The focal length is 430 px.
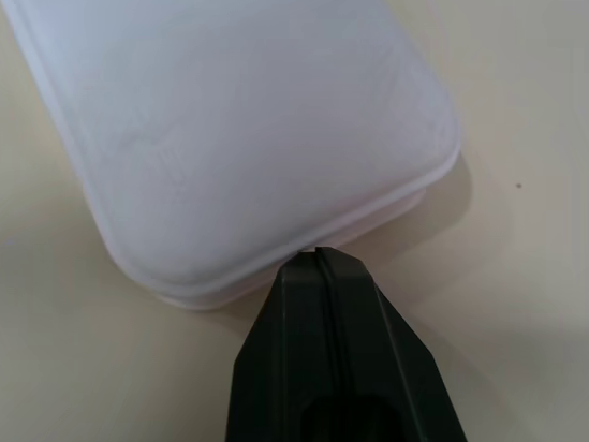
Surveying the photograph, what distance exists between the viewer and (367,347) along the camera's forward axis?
0.06m

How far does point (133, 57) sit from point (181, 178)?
0.106 feet

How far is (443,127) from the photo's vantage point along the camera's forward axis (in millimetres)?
97

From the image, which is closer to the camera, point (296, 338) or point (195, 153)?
point (296, 338)

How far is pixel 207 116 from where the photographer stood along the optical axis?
0.09 meters

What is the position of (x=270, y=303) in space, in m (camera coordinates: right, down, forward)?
(-0.004, 0.014, 0.071)

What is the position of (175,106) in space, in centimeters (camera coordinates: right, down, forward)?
(-2.5, -2.4, 8.9)

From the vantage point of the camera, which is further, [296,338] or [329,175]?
[329,175]

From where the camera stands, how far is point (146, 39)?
0.10m

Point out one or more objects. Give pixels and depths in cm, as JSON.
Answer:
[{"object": "box", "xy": [234, 131], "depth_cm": 8.8}]

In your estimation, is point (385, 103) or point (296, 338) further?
point (385, 103)

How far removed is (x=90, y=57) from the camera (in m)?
0.09

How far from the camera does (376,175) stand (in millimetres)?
90

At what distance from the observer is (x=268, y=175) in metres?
0.09

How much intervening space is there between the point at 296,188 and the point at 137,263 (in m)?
0.03

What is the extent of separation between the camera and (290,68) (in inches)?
3.73

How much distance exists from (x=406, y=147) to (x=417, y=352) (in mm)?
46

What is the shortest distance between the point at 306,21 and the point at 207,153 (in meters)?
0.04
